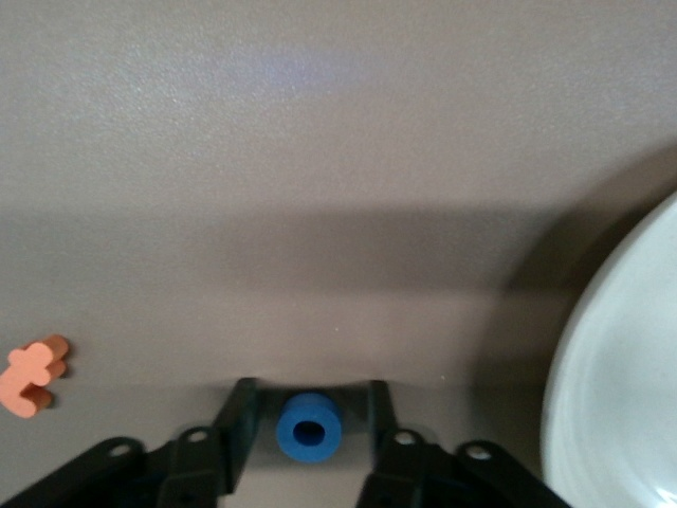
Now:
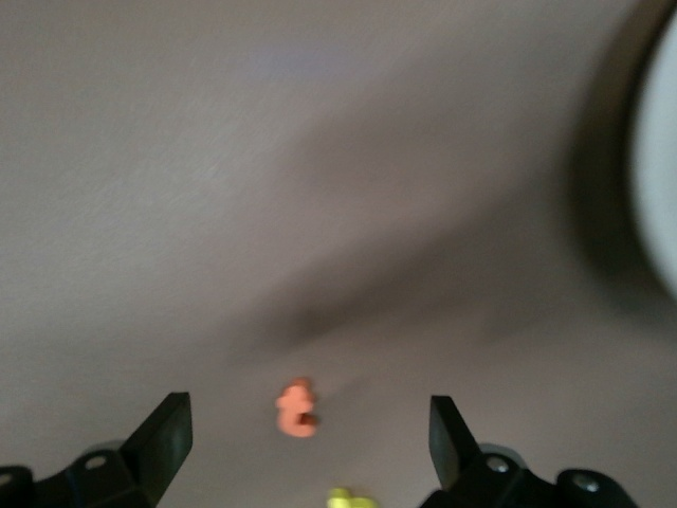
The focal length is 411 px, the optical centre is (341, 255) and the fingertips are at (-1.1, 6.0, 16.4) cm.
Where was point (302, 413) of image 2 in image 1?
[34, 384]
